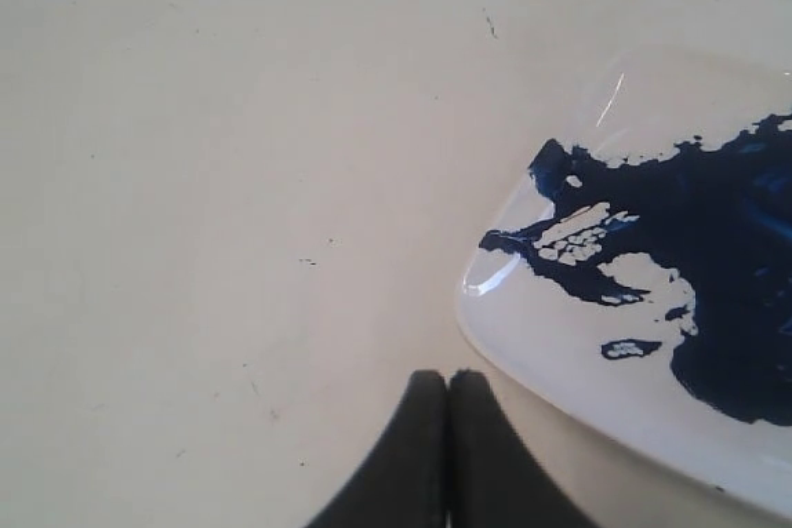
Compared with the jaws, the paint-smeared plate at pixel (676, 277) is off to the right.
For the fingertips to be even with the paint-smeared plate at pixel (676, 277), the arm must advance 16.5 centimetres.
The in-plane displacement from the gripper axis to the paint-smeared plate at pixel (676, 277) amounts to 9.9 centimetres to the right and 4.5 centimetres down.
